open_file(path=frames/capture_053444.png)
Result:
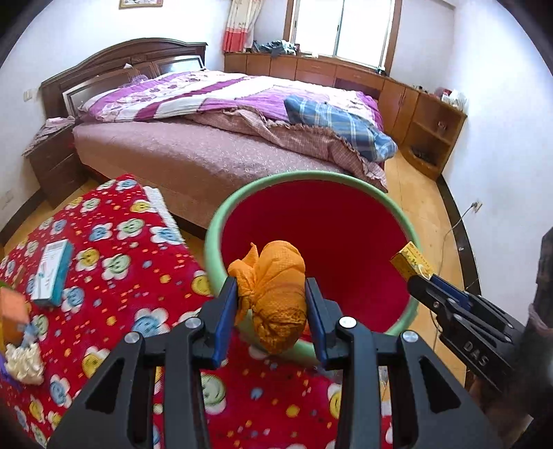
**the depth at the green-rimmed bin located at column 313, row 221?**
32.6 centimetres

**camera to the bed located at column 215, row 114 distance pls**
70.0 centimetres

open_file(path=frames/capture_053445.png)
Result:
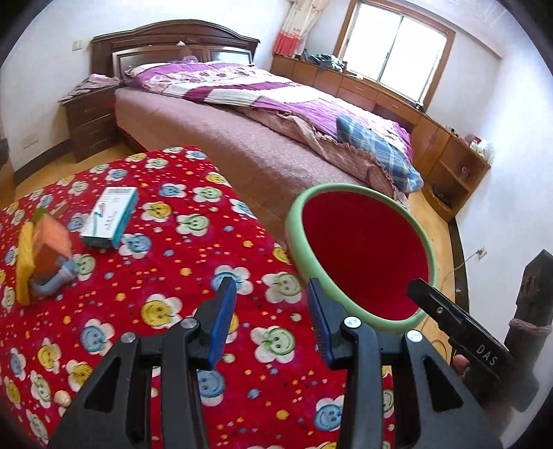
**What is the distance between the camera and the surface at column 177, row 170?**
29.8 centimetres

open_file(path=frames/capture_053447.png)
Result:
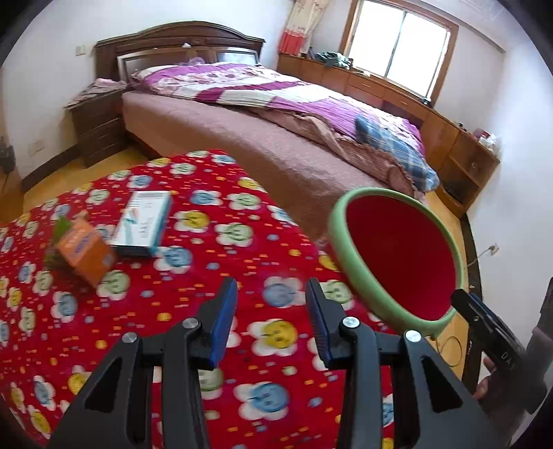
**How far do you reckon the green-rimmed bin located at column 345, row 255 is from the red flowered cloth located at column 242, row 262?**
10.6 centimetres

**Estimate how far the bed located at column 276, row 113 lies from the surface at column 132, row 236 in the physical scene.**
77.8 centimetres

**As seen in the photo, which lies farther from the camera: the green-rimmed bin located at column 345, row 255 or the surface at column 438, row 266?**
the surface at column 438, row 266

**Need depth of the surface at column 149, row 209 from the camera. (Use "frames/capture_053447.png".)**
21.3 centimetres

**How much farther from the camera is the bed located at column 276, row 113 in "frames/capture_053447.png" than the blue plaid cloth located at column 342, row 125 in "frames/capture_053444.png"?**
26.5 centimetres

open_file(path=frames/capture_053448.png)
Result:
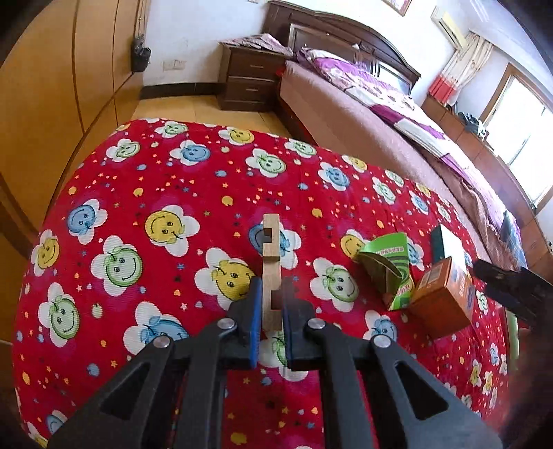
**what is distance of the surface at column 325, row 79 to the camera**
106.7 centimetres

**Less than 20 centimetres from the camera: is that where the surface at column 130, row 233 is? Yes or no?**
yes

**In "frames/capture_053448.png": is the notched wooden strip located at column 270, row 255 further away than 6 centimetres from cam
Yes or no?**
yes

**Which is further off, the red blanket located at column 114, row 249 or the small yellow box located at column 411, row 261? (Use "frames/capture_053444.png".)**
the red blanket

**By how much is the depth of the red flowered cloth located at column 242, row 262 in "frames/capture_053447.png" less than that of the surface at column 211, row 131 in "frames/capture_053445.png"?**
49.9 centimetres

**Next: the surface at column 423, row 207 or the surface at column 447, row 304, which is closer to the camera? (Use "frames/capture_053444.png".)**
the surface at column 447, row 304

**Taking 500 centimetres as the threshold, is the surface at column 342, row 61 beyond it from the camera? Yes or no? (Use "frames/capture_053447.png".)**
no

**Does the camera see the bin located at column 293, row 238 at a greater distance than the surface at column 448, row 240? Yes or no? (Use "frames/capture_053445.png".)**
no

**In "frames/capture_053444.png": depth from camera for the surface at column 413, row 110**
164.7 centimetres

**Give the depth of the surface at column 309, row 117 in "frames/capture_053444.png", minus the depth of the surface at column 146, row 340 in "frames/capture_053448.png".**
44.8 centimetres

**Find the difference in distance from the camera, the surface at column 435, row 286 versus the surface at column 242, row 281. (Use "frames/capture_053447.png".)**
7.9 centimetres

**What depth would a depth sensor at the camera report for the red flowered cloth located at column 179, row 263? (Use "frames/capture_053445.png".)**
19.7 centimetres

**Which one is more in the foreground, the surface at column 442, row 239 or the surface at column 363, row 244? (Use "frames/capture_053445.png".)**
the surface at column 363, row 244

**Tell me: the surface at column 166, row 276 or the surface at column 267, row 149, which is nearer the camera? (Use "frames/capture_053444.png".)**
the surface at column 166, row 276

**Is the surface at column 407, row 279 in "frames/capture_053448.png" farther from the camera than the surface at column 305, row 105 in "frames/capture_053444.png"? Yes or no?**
no

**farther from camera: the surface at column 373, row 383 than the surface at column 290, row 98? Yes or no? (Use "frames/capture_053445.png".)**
no

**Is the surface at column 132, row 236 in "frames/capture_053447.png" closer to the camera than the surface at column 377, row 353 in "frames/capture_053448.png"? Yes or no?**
no

